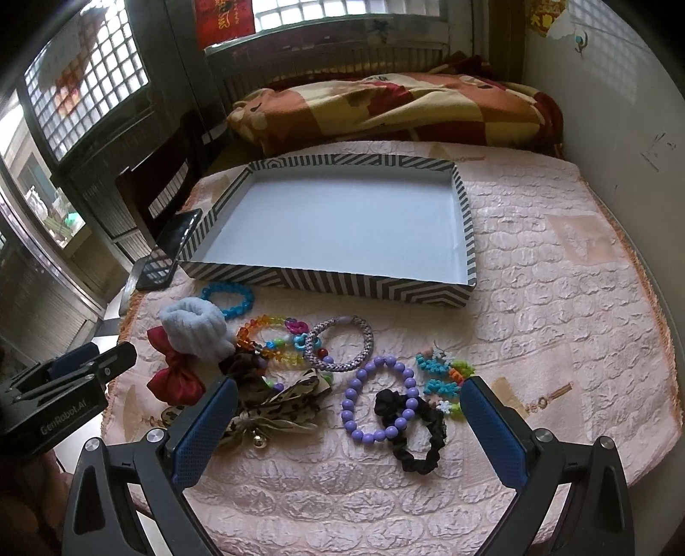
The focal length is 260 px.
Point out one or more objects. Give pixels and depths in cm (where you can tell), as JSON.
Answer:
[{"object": "purple bead bracelet", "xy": [379, 400]}, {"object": "shallow black-and-white striped cardboard tray", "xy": [326, 289], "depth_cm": 25.0}]

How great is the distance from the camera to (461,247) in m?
0.257

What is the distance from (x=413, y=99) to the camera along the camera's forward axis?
344 mm

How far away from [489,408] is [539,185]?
440 millimetres

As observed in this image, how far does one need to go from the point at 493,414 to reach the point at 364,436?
122 millimetres

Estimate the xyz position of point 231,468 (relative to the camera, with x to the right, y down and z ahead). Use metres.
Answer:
(-0.096, 0.141, 0.176)

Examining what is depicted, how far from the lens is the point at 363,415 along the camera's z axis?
0.635 ft

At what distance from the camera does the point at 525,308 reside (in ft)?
0.734

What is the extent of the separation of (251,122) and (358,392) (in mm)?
448

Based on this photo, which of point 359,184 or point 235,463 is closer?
point 235,463

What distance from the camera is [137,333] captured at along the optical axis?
0.262 meters

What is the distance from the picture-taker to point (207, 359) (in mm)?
207

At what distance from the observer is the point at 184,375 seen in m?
0.215

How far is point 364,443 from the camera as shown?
176mm

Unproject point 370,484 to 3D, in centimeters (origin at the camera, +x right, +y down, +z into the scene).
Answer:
(1.9, 13.7, 16.3)

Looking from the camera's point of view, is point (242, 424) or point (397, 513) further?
point (242, 424)

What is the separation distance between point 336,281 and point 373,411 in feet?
0.378

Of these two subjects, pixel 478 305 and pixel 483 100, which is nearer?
pixel 478 305
